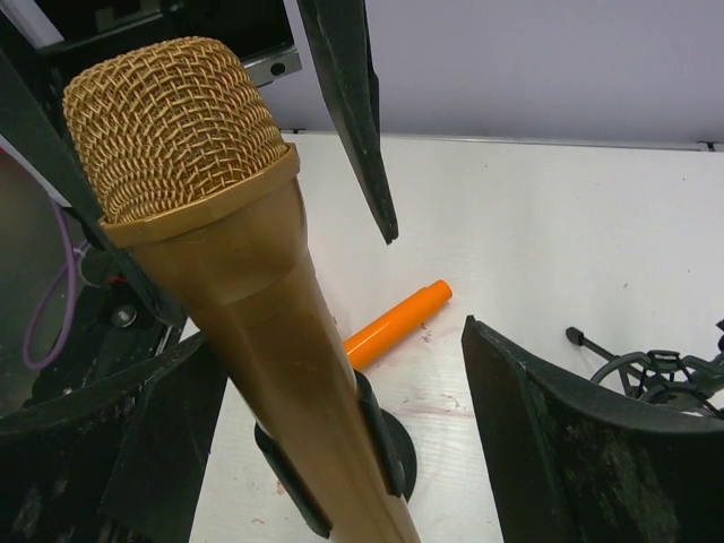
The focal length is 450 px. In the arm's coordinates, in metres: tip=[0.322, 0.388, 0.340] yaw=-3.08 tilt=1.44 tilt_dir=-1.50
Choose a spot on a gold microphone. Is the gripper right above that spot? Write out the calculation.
Gold microphone: at (189, 164)
Spot straight below the gripper: (377, 475)
Gap right in the picture: about -0.027 m
Gap up in the picture: about 0.007 m
Picture right, in the arm's axes = (cos(yaw), sin(yaw)) = (cos(-3.08), sin(-3.08)) = (-0.998, -0.062)
Picture up, in the arm's axes = (-sin(yaw), cos(yaw)) = (0.062, -0.998)
Move = gap right * picture right + gap up * picture up = -0.027 * (-0.998, -0.062) + 0.007 * (0.062, -0.998) = (0.027, -0.005) m
New position = tip + move = (0.322, 0.388) + (0.027, -0.005) = (0.349, 0.383) m
Length of the move = sqrt(0.027^2 + (-0.005)^2) = 0.027 m
Lined up (within 0.02 m)? 0.027 >= 0.02, so no
